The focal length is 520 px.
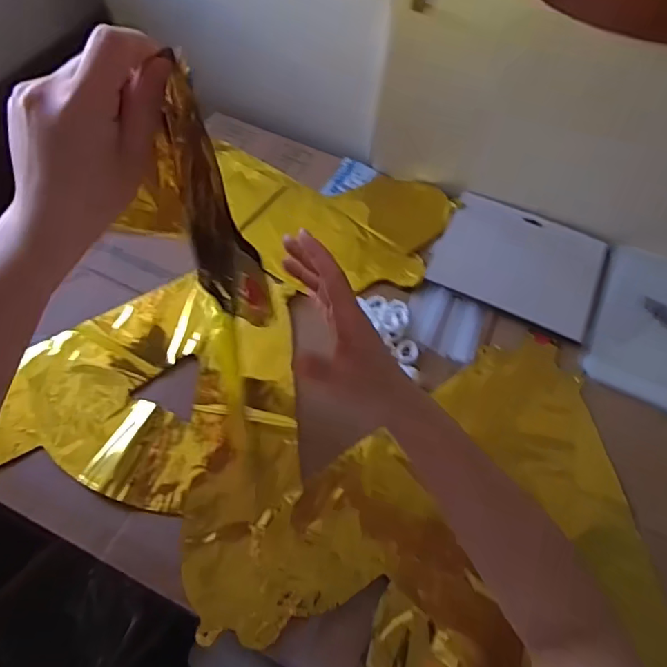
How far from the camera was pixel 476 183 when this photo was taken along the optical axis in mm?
683

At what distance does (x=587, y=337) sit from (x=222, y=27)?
2.360 ft

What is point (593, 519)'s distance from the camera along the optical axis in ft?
1.644

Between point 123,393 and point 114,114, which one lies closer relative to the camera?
point 114,114

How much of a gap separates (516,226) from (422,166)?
0.480 feet

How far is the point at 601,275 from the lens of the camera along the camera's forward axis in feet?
2.160

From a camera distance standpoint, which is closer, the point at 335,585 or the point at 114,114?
the point at 114,114

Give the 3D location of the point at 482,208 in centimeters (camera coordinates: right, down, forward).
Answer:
(19.8, -16.5, 69.3)

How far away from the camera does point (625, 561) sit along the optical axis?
0.484 m

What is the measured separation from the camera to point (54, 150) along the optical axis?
0.828 feet

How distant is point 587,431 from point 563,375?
0.067 m

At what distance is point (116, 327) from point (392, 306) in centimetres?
31.4

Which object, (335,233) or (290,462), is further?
(335,233)

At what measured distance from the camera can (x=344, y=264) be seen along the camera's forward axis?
640 millimetres

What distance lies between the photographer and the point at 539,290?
0.635 meters

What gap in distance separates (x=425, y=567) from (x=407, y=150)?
0.504 meters

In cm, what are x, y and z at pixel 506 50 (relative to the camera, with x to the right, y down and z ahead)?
(20.0, -32.7, 60.4)

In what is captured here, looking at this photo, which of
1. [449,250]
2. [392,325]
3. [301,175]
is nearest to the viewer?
[392,325]

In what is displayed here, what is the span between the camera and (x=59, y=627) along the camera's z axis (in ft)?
3.017

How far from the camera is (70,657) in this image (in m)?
0.904

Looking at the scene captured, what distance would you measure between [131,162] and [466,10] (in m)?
0.502

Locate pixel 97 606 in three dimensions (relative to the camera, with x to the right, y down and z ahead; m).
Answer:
(-0.424, 0.490, 0.937)

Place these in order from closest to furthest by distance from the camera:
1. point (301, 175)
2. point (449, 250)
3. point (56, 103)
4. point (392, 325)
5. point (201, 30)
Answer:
point (56, 103)
point (392, 325)
point (449, 250)
point (301, 175)
point (201, 30)
